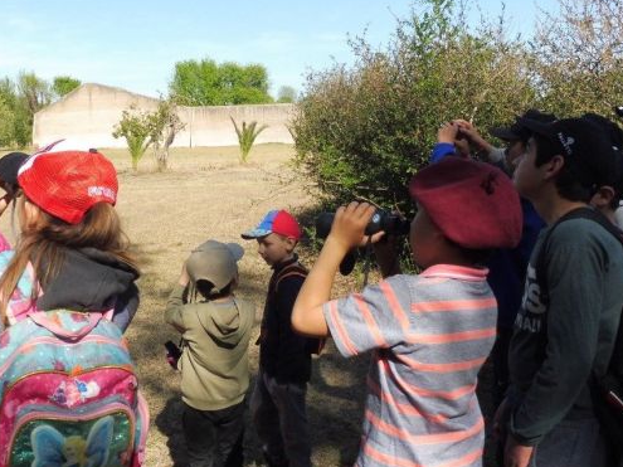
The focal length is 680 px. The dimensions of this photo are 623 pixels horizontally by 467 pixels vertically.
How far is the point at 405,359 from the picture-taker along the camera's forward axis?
6.01 ft

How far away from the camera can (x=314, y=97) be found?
1130 cm

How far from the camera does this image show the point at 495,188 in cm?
184

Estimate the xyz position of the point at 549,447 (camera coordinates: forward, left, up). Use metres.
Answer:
(2.09, -0.72, -0.65)

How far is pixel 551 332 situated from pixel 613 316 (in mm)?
179

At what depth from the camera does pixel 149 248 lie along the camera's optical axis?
10.4 metres

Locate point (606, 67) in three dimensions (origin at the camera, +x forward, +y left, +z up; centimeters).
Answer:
(636, -274, 155)

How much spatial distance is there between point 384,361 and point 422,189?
49 centimetres

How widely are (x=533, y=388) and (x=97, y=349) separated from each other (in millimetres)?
1237

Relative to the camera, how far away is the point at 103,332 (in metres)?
1.86

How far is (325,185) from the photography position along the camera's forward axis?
342 inches

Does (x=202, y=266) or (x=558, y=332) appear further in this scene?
(x=202, y=266)

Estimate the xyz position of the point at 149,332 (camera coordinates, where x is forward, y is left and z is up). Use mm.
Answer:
(6197, 1492, -913)

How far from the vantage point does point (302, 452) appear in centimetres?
343

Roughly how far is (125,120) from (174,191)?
823 centimetres

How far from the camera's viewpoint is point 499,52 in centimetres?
730

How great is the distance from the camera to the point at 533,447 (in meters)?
2.06

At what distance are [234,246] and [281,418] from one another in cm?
90

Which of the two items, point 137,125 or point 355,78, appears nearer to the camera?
point 355,78

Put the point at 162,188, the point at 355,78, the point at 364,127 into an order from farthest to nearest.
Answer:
the point at 162,188
the point at 355,78
the point at 364,127

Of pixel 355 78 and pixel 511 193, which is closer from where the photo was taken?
pixel 511 193

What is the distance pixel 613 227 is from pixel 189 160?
96.8 feet

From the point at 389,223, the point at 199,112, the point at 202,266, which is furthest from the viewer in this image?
the point at 199,112
